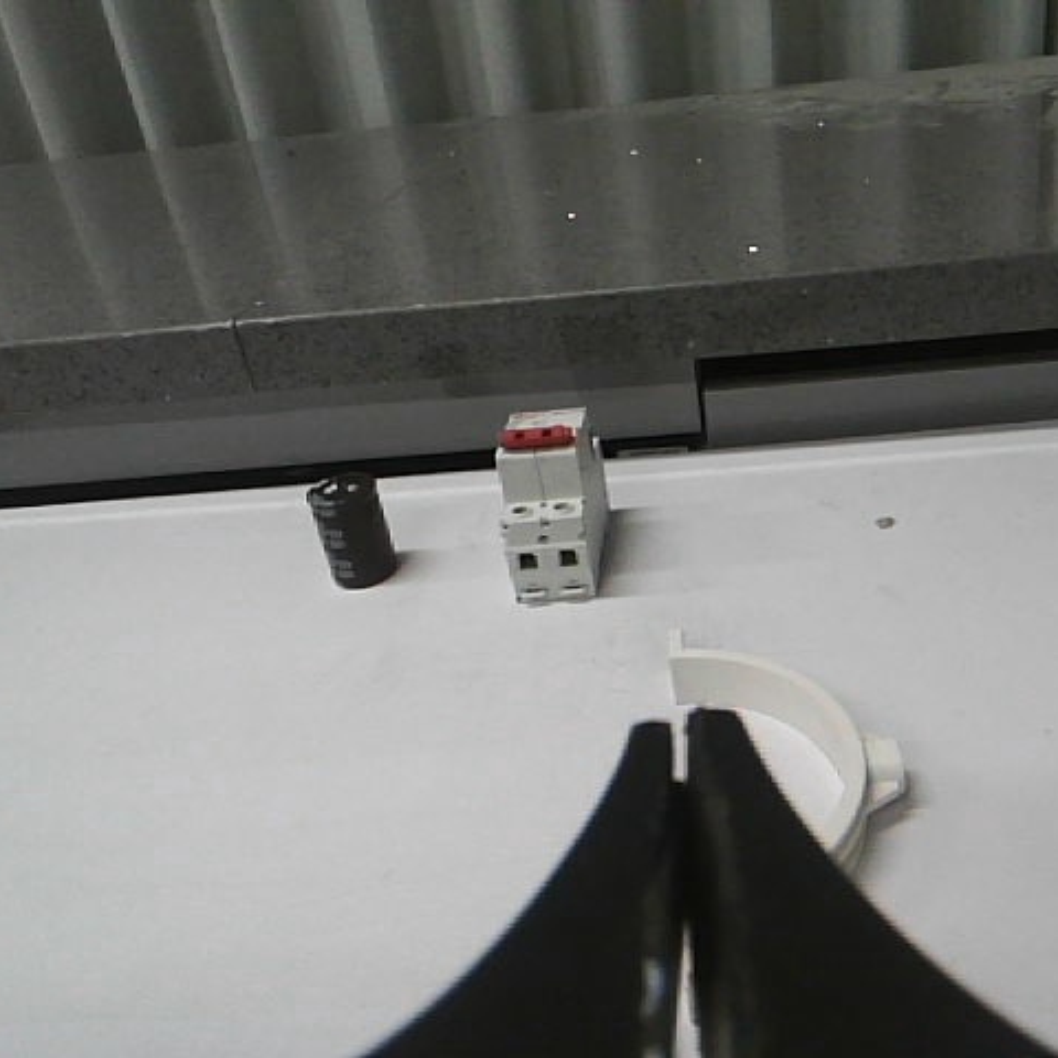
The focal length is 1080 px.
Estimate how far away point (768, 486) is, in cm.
54.7
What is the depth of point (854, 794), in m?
0.332
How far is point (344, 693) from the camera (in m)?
0.434
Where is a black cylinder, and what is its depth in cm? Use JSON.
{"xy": [347, 512], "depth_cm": 48.5}
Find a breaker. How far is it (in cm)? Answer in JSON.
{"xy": [547, 450], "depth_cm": 45.6}
